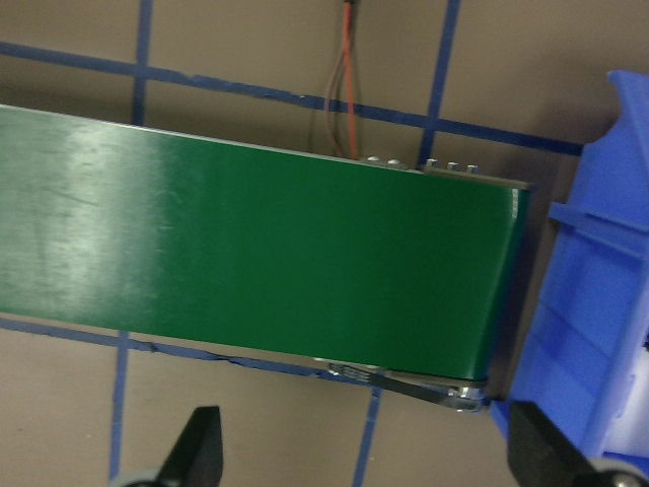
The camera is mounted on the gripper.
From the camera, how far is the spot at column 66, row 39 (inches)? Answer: 14.7 in
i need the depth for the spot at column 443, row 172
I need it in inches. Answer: 12.8 in
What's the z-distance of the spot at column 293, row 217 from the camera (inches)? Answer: 13.1 in
